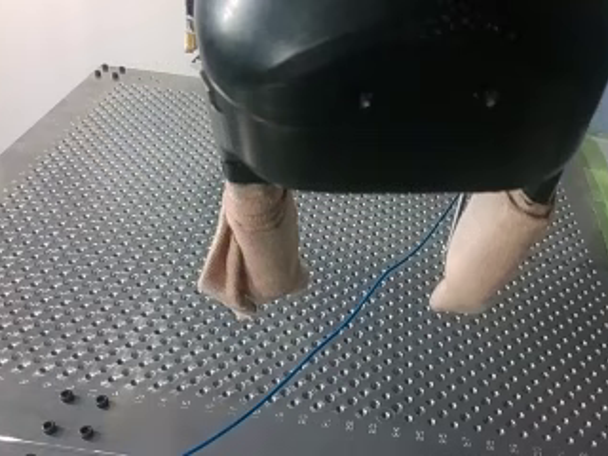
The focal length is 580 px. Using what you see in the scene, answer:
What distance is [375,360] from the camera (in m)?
0.545

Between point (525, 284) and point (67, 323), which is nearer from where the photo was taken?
point (67, 323)

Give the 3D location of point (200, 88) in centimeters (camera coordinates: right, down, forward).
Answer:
(-17.4, -23.5, 99.8)

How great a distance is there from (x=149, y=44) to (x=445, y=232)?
76.0 cm

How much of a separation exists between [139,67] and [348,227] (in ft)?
2.264

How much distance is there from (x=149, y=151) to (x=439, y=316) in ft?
1.550

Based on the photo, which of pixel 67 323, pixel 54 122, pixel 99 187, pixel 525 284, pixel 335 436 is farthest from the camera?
pixel 54 122

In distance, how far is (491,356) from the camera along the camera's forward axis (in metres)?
0.556

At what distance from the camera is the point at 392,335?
57.2cm

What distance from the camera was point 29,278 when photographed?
2.025 ft

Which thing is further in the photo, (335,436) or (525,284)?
(525,284)

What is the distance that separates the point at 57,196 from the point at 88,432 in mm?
355

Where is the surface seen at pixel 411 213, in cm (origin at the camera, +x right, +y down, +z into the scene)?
(14.0, -1.9, 74.4)

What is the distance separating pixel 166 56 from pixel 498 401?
37.05 inches

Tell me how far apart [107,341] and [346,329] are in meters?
0.228

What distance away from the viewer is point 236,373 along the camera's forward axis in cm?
52.8

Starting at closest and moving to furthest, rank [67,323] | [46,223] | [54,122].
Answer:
1. [67,323]
2. [46,223]
3. [54,122]

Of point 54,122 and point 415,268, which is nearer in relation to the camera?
point 415,268

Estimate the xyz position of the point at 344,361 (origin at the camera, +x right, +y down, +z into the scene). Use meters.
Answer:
(0.039, 0.127, 0.542)

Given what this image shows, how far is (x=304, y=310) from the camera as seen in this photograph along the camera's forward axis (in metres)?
0.594

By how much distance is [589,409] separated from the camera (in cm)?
51.0

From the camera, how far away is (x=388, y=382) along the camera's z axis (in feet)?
1.718

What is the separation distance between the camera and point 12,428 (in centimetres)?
47.5
